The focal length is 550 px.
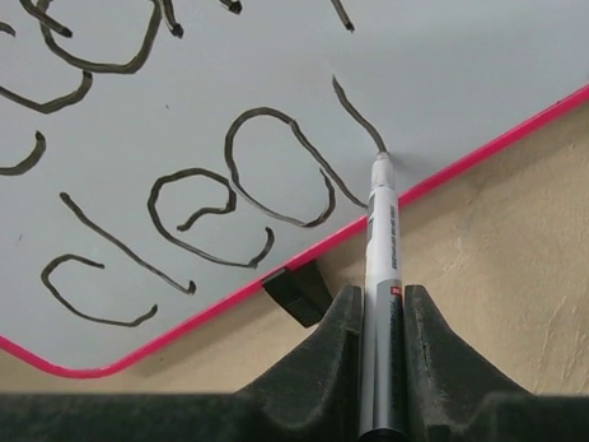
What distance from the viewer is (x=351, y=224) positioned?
22.0cm

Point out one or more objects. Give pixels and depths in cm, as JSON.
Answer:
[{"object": "whiteboard", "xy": [579, 3], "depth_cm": 16.1}, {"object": "marker", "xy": [383, 233], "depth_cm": 16.1}]

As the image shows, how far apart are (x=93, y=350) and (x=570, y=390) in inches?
8.35

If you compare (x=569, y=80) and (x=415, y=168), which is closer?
(x=569, y=80)

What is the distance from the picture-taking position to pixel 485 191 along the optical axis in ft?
0.748

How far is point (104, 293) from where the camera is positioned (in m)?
0.250

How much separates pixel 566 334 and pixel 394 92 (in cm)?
11.6

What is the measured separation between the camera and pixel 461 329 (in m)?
0.222

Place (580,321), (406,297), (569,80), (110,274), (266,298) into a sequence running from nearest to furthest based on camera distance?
(406,297) < (569,80) < (580,321) < (110,274) < (266,298)

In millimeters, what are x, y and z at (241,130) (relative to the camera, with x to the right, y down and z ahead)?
(-18, -31, 199)

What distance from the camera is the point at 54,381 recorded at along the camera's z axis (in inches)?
12.26

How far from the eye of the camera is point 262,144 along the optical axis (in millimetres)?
201

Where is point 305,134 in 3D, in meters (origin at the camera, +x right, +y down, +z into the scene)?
(0.005, -0.030, 0.198)

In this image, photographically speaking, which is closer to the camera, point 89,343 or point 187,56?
point 187,56

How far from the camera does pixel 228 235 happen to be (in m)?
0.227

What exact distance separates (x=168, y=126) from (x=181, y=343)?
12.3cm

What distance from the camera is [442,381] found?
8.0 centimetres

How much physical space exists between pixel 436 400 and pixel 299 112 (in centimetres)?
13.7
